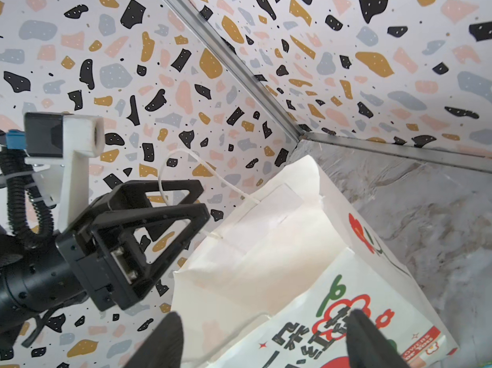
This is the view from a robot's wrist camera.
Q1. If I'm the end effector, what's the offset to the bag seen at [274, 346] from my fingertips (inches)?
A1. right: 0.4 inches, then down: 4.7 inches, then forward: 2.6 inches

